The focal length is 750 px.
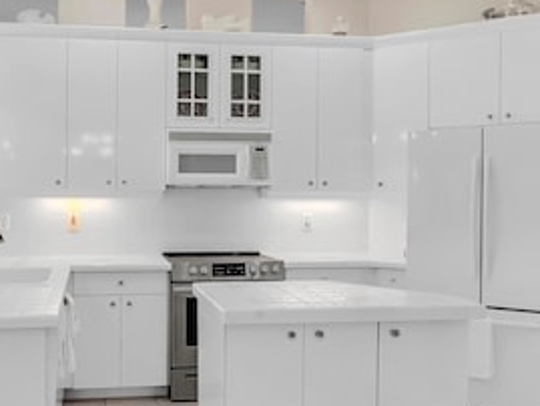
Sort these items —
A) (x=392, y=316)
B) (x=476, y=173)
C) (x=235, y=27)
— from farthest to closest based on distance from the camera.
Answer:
(x=235, y=27) → (x=476, y=173) → (x=392, y=316)

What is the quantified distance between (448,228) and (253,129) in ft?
5.01

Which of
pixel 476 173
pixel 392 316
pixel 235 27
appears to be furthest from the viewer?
pixel 235 27

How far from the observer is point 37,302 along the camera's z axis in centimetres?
301

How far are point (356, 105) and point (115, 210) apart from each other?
1.88 metres

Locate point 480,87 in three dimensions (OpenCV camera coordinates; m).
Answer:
(1.33, -0.73, 4.85)

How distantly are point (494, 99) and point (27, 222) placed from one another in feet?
10.6

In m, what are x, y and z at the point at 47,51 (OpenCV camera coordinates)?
(-1.49, -1.01, 4.96)

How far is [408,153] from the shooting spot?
15.6 feet

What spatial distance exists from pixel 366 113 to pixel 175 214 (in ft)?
5.09

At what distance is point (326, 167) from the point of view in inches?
212

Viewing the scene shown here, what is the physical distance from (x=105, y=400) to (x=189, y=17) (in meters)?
2.73

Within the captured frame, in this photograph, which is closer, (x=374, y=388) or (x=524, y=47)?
(x=374, y=388)

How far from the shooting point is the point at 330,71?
5379 millimetres

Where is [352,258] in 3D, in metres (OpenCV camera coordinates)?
(0.58, 0.39, 5.39)

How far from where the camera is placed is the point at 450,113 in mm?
5000

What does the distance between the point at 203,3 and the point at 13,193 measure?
6.29 feet

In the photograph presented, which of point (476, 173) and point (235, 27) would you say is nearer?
point (476, 173)

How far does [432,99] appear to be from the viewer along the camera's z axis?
509 centimetres

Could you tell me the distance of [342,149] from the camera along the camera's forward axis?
5414 mm

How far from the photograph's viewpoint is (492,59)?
4.80m

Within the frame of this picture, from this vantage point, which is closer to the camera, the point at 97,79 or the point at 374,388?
the point at 374,388

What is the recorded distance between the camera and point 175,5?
551cm
